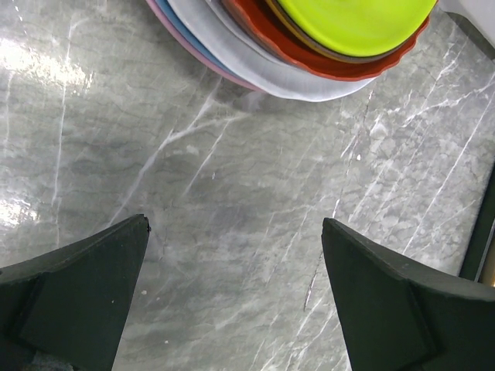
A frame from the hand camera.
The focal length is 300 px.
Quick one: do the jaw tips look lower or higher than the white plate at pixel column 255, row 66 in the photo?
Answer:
lower
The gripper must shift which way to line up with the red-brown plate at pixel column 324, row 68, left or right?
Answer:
right
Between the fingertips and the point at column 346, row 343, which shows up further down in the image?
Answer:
the point at column 346, row 343
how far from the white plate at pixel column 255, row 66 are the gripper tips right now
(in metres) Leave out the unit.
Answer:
0.080
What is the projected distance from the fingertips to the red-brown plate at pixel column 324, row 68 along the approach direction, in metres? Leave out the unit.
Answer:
0.055
